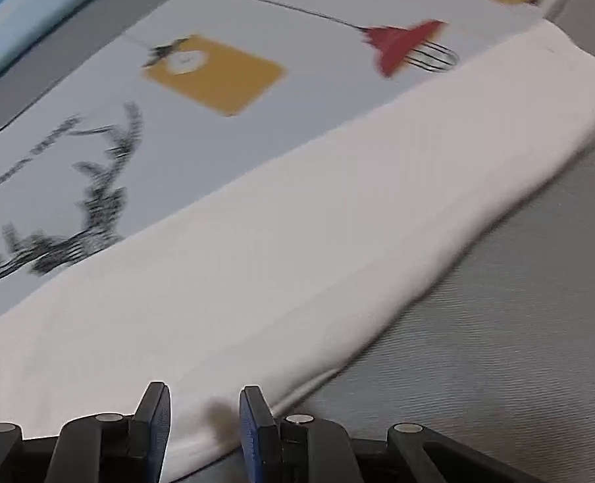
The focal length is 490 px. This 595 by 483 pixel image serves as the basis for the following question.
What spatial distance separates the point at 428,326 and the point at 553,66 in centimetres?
21.9

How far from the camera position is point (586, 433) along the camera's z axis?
0.604 ft

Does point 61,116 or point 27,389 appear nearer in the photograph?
point 27,389

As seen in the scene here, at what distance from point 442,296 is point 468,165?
0.085 meters

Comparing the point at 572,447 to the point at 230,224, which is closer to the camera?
the point at 572,447

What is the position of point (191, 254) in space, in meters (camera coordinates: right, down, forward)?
(-0.059, 0.007, 0.273)

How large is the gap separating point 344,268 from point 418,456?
17.3cm

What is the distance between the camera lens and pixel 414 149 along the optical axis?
287 millimetres

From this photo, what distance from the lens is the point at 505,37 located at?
1.102 feet

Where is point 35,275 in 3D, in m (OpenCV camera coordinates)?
(-0.168, 0.020, 0.286)

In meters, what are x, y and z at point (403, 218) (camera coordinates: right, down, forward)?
(0.057, -0.013, 0.262)

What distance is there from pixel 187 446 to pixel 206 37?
32.9cm

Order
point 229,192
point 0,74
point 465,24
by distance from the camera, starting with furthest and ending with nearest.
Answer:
point 0,74 > point 465,24 > point 229,192

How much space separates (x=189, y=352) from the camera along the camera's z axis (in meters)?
0.240

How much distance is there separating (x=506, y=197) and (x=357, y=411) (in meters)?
0.141

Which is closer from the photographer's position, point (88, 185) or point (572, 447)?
point (572, 447)

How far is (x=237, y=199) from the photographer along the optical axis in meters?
0.289

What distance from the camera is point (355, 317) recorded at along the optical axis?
23.4 centimetres

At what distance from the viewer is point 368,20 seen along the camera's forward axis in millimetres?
368

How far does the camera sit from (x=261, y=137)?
314 millimetres

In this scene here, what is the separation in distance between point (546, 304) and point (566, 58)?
7.75 inches

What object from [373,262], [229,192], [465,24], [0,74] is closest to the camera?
[373,262]

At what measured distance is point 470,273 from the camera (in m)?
0.238
